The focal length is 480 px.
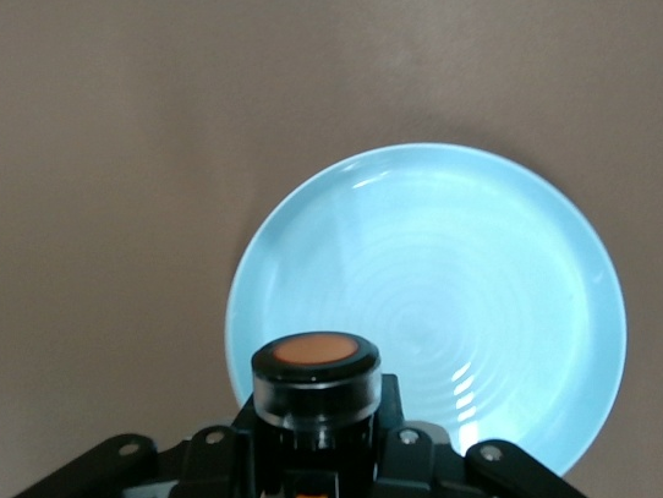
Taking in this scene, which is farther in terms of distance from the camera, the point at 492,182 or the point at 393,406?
the point at 492,182

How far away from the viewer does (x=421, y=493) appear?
90 millimetres

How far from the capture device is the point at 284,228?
227 millimetres

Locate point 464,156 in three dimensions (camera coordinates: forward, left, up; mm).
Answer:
(208, -59, 42)

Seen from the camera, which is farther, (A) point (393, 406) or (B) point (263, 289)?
(B) point (263, 289)

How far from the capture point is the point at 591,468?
24.1 cm

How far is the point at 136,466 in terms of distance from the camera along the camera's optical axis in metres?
0.11

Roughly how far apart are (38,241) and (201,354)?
0.10m

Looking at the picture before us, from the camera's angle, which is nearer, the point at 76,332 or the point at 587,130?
the point at 587,130

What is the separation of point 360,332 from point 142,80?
0.17 meters

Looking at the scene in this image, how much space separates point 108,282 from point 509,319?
20.7cm

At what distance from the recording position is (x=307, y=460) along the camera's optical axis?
4.60 inches

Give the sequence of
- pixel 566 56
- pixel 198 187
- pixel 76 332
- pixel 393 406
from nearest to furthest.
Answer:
pixel 393 406 < pixel 566 56 < pixel 198 187 < pixel 76 332

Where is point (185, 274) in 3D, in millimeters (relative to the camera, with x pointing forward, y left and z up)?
(250, 75, -13)

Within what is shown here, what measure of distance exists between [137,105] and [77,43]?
4.2 centimetres

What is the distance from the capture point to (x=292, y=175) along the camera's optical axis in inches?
9.22

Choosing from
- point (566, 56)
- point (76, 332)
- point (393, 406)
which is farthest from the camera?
point (76, 332)

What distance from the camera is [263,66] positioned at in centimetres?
22.7

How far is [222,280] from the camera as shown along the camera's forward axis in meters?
0.25

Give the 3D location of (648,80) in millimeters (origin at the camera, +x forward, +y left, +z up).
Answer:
(206, -146, 77)

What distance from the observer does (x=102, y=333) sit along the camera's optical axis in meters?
0.26

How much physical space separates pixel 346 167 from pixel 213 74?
0.08m

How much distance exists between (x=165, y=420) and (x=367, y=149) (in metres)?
0.18
